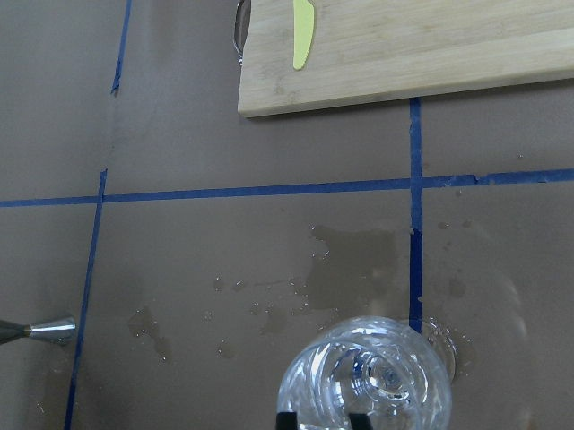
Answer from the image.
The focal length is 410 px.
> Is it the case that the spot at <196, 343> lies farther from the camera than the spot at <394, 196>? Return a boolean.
True
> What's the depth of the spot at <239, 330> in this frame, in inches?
16.6 inches.
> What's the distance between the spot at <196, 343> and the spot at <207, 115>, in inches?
10.3 inches.
